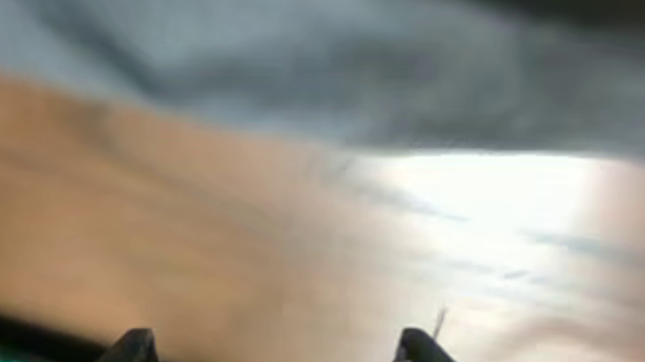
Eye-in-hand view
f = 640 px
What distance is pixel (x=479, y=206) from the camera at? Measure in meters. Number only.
0.199
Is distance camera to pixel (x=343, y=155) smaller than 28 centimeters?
Yes
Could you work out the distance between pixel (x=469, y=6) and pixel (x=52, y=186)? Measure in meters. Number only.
0.194
